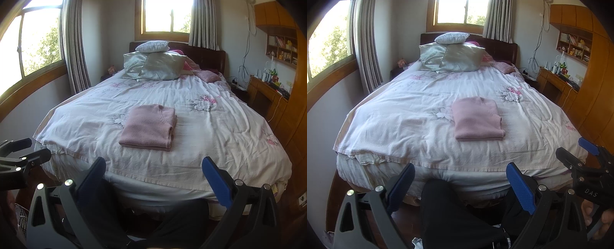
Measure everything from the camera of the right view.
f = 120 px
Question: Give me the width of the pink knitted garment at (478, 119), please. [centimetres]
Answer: 21.6 centimetres

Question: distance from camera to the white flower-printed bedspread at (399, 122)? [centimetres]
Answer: 47.9 centimetres

